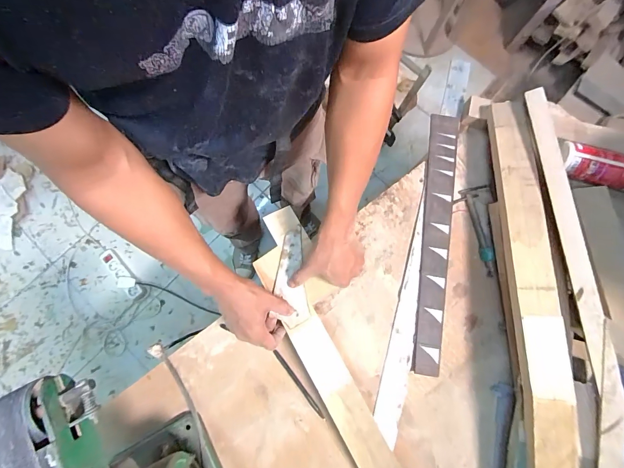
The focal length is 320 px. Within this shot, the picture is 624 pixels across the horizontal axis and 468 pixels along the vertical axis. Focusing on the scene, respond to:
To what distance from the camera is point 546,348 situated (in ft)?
1.679

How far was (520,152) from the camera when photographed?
59.2 centimetres

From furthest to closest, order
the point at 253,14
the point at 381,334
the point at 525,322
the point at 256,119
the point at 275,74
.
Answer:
1. the point at 381,334
2. the point at 525,322
3. the point at 256,119
4. the point at 275,74
5. the point at 253,14

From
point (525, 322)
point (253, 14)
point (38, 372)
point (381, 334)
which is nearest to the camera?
point (253, 14)

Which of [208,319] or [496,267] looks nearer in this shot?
[496,267]

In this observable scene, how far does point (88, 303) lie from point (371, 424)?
1.160 metres

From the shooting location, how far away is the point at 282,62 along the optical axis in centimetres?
26.4

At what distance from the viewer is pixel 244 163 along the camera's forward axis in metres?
0.479

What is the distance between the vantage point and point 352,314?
606 millimetres

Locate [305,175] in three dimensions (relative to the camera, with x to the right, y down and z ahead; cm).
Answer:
(-1.8, -14.1, 76.1)

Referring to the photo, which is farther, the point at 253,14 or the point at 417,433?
the point at 417,433

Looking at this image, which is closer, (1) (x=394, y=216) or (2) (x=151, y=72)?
(2) (x=151, y=72)

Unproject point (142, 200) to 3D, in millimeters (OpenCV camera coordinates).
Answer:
(-193, -39, 357)

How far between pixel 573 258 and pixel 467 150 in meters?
0.274

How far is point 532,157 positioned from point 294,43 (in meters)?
0.538

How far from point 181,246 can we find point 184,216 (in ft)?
0.126

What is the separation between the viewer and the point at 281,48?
0.250 meters

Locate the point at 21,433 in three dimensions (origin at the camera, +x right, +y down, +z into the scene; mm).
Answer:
(-267, 183, 295)

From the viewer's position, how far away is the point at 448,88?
0.697m

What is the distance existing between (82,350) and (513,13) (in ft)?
8.030

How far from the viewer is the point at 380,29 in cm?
28.7

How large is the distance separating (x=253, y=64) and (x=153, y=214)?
211 mm

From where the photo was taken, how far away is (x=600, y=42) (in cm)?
125.6
